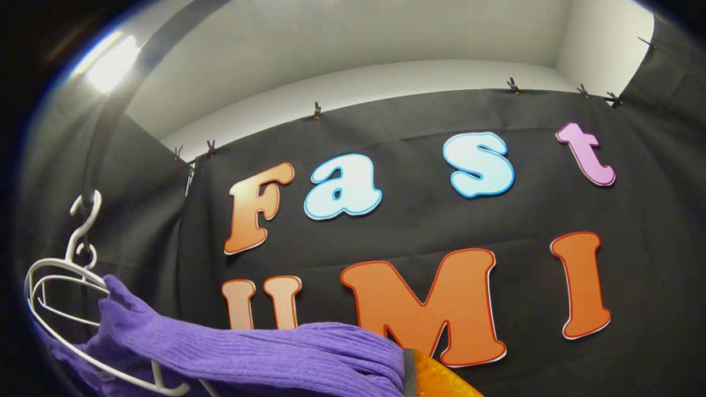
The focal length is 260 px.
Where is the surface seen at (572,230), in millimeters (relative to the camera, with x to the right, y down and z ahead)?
(623, 75, 539)

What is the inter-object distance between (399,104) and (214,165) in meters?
0.92

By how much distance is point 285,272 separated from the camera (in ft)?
2.39

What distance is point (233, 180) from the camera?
3.433ft

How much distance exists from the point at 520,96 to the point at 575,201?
591 mm

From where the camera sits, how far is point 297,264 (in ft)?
2.40

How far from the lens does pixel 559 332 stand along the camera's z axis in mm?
410

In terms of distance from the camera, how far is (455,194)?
69.9 cm

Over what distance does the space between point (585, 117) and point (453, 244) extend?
0.93 metres

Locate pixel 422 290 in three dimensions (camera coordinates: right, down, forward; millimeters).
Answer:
(168, 255, 579)

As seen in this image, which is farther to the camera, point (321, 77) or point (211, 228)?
point (321, 77)

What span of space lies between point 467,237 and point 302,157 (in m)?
0.68

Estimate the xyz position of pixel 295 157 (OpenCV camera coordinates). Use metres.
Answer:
(-0.229, -0.190, 1.001)

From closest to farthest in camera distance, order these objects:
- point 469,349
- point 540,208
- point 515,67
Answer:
1. point 469,349
2. point 540,208
3. point 515,67

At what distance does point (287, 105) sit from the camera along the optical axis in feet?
7.02

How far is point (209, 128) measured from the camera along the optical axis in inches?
93.55

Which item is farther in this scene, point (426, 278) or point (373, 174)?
point (373, 174)

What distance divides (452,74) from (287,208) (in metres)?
1.92

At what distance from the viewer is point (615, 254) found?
45.3 centimetres

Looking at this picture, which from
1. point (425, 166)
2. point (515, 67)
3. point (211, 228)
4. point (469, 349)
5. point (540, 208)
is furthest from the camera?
point (515, 67)

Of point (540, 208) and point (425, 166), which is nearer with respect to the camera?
point (540, 208)

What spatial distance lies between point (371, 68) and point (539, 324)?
2484mm

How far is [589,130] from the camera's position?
2.279 feet
